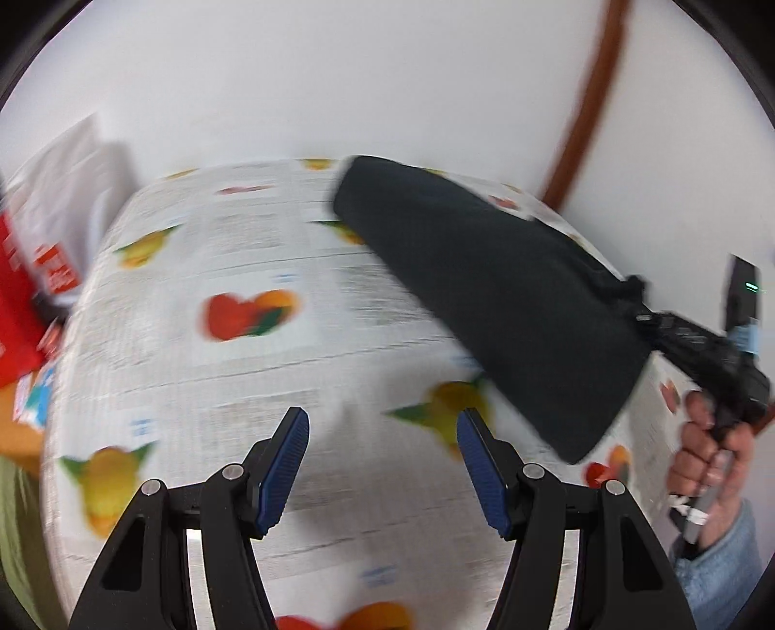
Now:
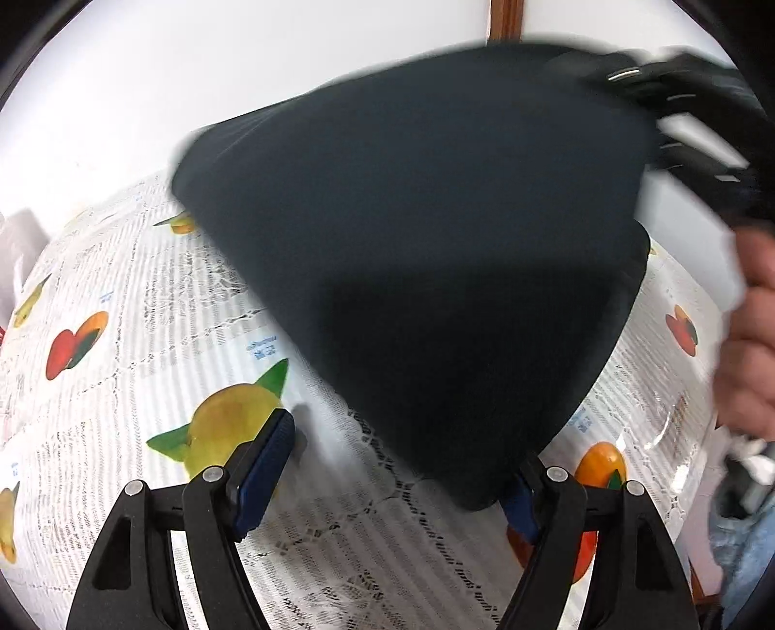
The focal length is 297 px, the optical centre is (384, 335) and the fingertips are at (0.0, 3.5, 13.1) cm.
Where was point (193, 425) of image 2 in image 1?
[436, 404]
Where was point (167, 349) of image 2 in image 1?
[393, 346]
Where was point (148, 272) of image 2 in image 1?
[334, 269]
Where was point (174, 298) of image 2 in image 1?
[380, 304]
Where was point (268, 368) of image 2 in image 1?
[476, 375]
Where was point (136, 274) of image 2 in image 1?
[318, 266]
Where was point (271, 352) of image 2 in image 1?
[474, 365]
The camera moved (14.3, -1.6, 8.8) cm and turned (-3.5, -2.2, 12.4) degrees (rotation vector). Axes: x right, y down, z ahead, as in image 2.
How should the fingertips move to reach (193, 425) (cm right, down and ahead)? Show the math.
Same point in image 1: (436, 404)
Lens distortion: too large to triangulate
Estimated depth ≈ 11.6 cm
Right of the camera ≈ -9.1 cm
Down from the camera ≈ 4.3 cm
From the fingertips = (right, down, depth) - fingertips = (-9.1, 4.3, 11.6) - (0.0, 3.5, 13.1) = (-9.1, 0.8, -1.5) cm
Between the fingers? no
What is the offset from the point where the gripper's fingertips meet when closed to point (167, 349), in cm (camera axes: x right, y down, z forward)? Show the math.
Same point in image 1: (393, 346)
Lens distortion: too large to triangulate
Estimated depth ≈ 14.1 cm
Right of the camera ≈ -12.8 cm
Down from the camera ≈ 0.8 cm
From the fingertips = (right, down, depth) - fingertips = (-12.8, 0.8, 14.1) - (0.0, 3.5, 13.1) = (-12.8, -2.7, 1.0) cm
Between the fingers? no
